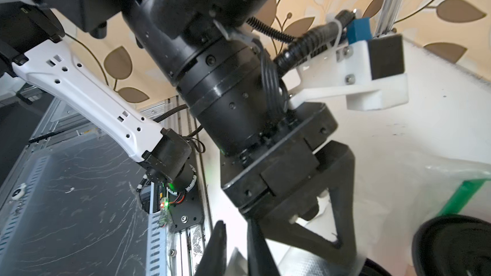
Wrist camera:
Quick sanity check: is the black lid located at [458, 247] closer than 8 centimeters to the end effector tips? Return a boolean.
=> false
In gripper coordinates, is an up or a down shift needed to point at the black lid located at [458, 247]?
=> down
